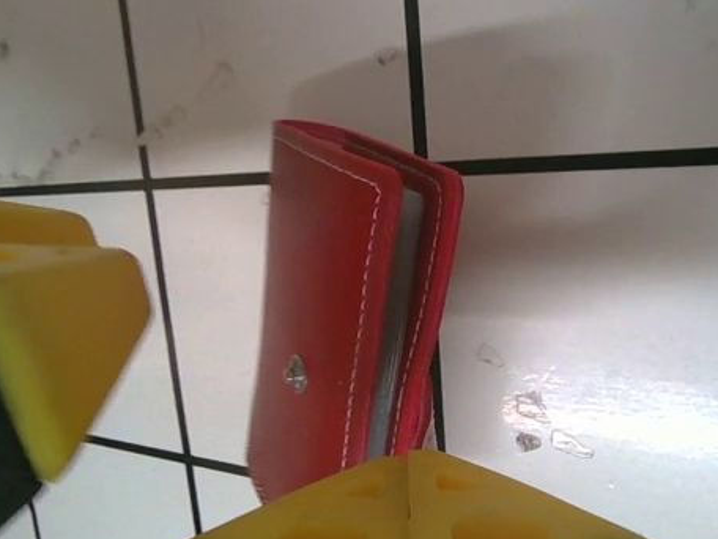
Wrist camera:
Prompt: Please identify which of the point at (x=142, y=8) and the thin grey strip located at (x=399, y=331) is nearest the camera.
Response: The thin grey strip located at (x=399, y=331).

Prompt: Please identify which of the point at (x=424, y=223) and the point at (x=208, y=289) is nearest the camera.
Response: The point at (x=424, y=223).

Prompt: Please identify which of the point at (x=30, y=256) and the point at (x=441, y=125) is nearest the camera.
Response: The point at (x=30, y=256).

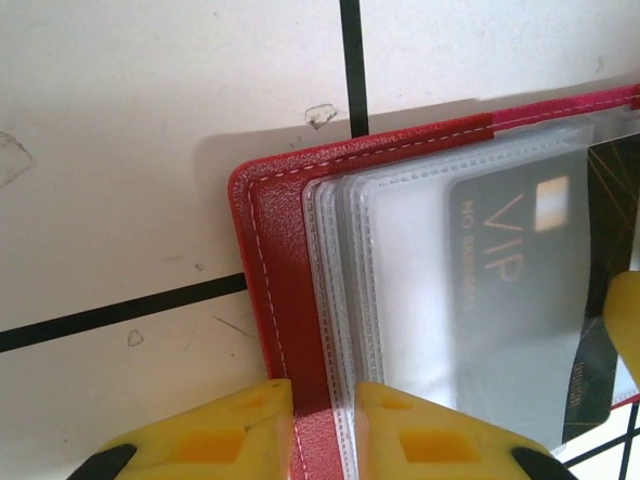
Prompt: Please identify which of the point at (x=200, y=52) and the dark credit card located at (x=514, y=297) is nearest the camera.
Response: The point at (x=200, y=52).

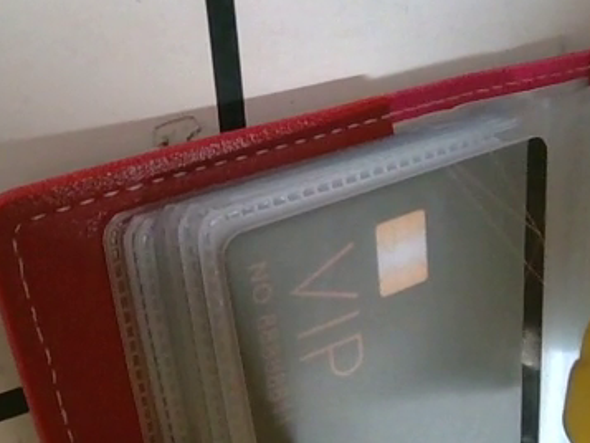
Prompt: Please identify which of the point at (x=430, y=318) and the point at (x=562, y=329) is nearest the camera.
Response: The point at (x=430, y=318).

